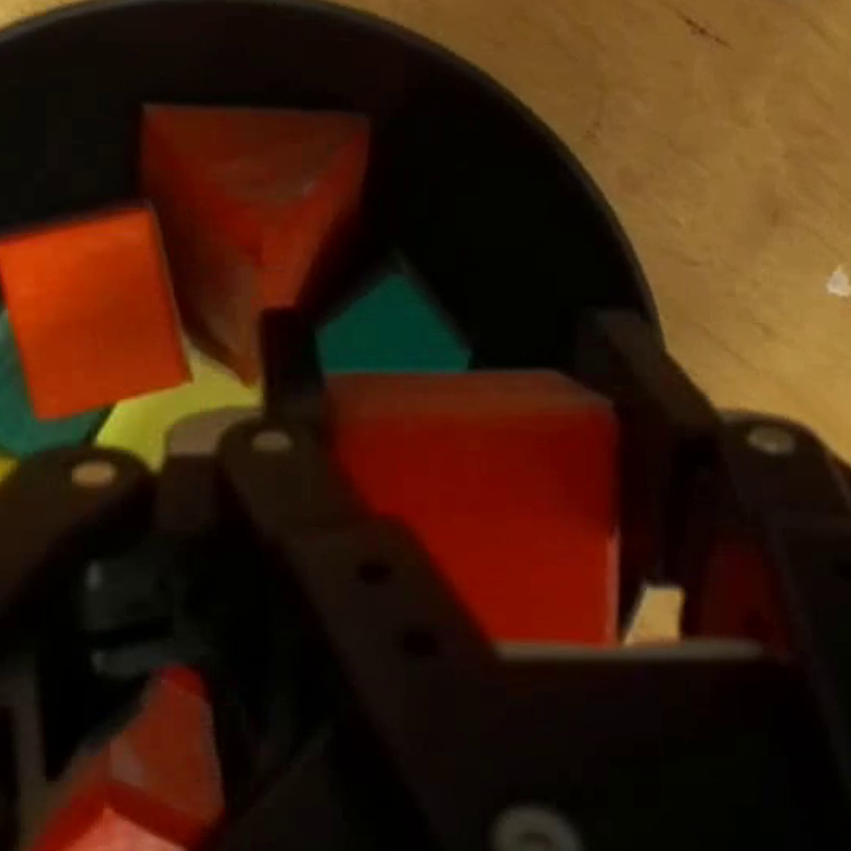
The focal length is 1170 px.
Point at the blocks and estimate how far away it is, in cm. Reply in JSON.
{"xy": [90, 315], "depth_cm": 20.3}
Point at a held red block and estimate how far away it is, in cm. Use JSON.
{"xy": [484, 508], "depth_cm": 15.1}
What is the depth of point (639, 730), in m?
0.09
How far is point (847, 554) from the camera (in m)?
0.10
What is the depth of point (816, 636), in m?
0.09
